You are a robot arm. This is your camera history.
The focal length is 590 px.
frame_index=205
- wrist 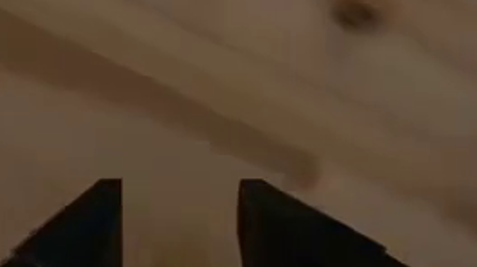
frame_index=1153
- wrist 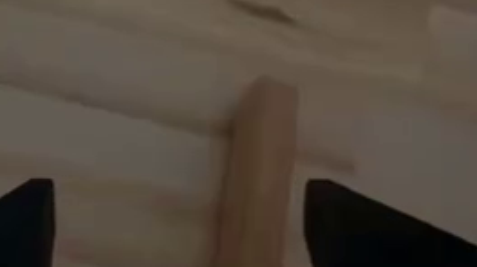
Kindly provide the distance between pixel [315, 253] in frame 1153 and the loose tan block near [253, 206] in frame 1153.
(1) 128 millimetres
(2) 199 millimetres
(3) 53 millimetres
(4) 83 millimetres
4

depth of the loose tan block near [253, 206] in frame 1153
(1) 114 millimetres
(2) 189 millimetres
2

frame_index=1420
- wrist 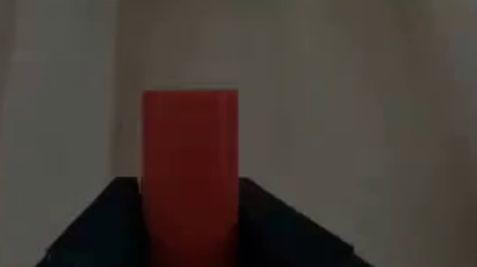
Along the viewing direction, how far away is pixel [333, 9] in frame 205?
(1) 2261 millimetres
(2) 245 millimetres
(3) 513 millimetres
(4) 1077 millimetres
2

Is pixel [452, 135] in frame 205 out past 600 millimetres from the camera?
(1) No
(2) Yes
1

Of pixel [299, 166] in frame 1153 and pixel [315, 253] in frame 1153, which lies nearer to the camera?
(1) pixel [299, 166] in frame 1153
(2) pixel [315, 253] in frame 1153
2

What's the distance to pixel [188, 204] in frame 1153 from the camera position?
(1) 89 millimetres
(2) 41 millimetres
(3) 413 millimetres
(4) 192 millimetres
4

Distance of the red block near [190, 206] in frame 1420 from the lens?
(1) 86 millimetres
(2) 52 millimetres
1

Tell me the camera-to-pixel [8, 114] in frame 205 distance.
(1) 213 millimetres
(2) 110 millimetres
1

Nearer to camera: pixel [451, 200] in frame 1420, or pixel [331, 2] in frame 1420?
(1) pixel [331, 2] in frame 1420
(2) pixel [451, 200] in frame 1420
2

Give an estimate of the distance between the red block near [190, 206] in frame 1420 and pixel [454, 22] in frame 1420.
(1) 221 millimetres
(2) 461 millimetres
1

